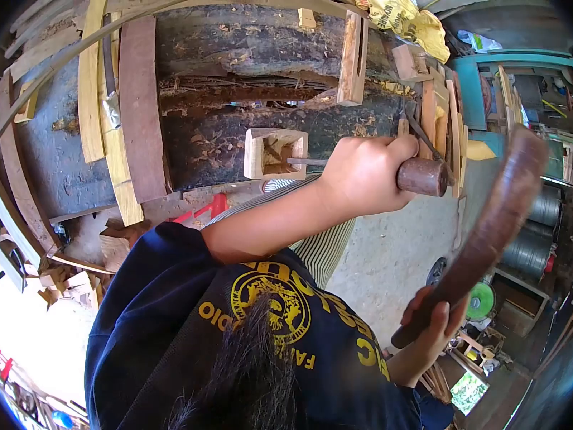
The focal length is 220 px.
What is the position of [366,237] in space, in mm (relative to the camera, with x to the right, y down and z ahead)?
(555, 158, 1457)

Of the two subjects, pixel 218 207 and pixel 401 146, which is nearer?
pixel 401 146

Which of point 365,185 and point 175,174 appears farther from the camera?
point 175,174

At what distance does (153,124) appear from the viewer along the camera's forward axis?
0.940 feet

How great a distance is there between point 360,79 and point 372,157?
30.4cm

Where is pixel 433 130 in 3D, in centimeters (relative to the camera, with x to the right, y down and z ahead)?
(41.2, -23.7, 48.4)

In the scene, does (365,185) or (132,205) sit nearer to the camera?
(365,185)

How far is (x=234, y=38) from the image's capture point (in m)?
0.314

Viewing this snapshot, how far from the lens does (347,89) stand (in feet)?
1.253

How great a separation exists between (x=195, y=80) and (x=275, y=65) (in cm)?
49.5

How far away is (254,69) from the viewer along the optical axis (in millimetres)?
362

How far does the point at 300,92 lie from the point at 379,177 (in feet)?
1.750

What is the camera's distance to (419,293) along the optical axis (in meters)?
0.238

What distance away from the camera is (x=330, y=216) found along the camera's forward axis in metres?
0.223

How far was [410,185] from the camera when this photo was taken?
6.95 inches

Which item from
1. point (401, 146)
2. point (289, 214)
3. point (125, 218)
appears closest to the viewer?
point (401, 146)

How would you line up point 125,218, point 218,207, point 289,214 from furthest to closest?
point 218,207, point 125,218, point 289,214

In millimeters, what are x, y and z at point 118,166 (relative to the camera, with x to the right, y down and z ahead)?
(-294, -85, 296)

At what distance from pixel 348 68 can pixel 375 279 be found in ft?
5.395

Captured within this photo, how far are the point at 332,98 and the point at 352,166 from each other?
318 millimetres

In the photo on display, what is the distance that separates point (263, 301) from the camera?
0.631ft

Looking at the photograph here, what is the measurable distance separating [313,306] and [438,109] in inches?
25.04

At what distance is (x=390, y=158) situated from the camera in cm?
17.2
